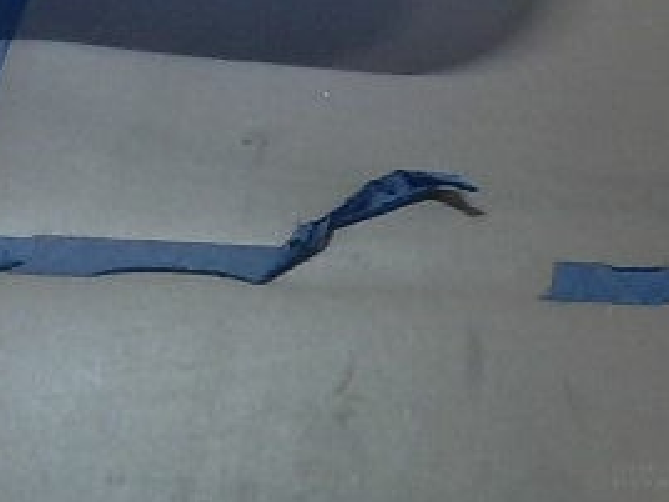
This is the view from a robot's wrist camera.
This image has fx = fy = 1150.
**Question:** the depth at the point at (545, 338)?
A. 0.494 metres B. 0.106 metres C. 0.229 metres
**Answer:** C

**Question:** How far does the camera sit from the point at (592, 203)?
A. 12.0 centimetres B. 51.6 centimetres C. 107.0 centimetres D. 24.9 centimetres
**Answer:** D

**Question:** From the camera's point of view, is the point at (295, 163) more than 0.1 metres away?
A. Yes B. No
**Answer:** A

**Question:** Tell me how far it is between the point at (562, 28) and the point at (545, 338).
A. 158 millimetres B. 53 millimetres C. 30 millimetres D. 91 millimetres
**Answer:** D

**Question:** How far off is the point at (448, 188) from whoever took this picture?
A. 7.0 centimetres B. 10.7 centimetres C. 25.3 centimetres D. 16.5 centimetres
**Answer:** C

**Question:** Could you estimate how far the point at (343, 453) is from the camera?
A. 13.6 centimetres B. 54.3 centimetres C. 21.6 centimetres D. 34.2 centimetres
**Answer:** C

